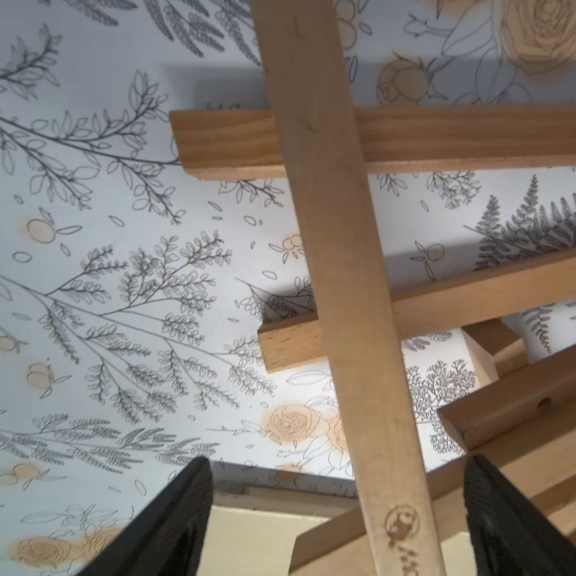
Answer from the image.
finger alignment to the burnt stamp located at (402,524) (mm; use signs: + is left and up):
-19, -10
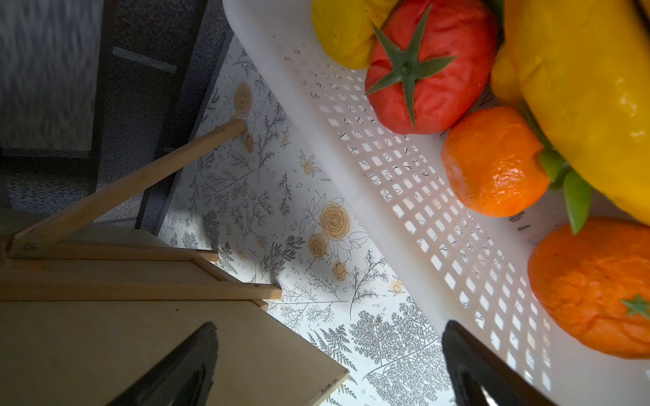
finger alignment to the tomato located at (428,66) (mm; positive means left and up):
-52, +95
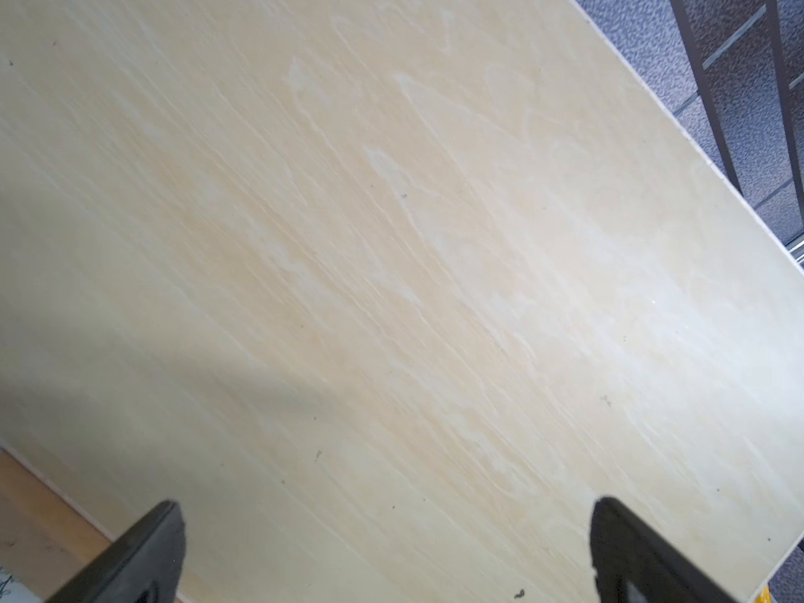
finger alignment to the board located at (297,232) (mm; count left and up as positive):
+34, +28
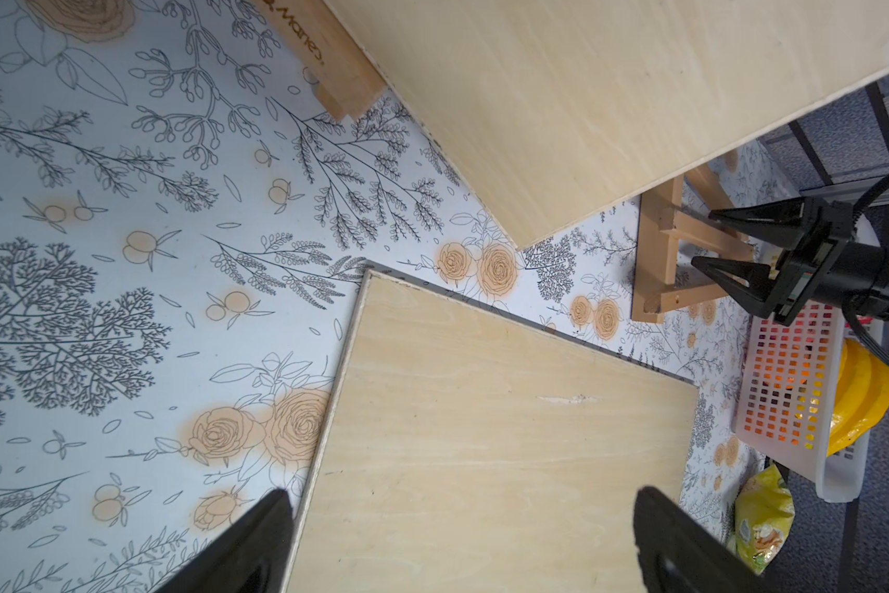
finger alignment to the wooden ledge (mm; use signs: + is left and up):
+59, +107
